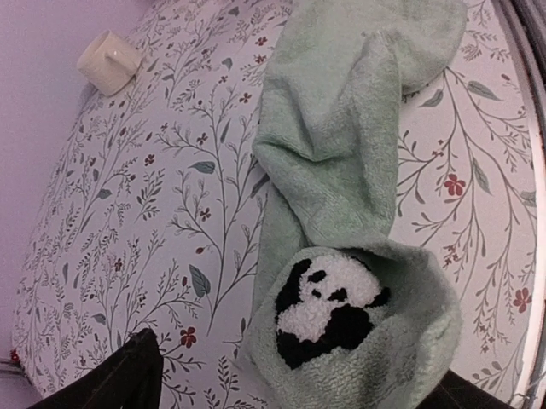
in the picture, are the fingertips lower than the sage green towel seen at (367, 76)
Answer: Yes.
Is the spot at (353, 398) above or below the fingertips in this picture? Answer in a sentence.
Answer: In the picture, the spot at (353, 398) is below the fingertips.
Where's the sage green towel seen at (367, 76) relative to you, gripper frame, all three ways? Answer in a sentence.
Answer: To touch the sage green towel seen at (367, 76), the robot must shift its gripper 0.065 metres right, 0.087 metres up and 0.134 metres forward.
